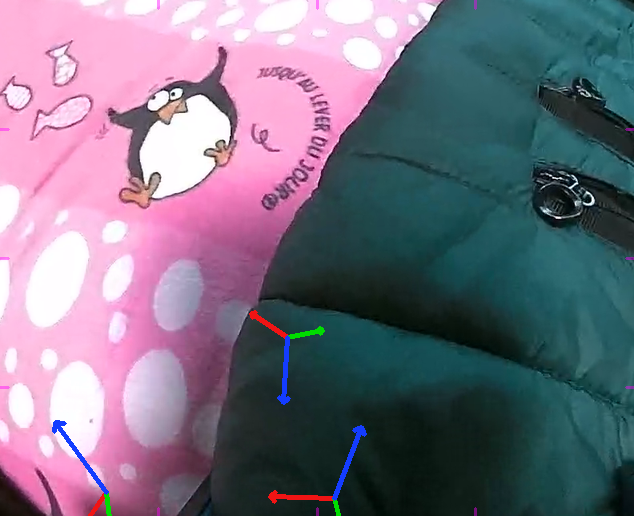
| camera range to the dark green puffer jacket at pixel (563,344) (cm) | 9.9 |
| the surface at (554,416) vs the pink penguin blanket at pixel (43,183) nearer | surface at (554,416) |
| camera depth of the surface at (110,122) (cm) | 14.6 |
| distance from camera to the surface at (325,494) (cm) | 8.4 |
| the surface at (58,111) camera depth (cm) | 14.7 |
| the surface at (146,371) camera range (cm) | 11.4 |
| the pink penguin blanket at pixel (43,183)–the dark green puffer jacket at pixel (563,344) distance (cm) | 15.1 |
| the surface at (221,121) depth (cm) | 14.4 |
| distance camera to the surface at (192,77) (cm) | 15.4 |
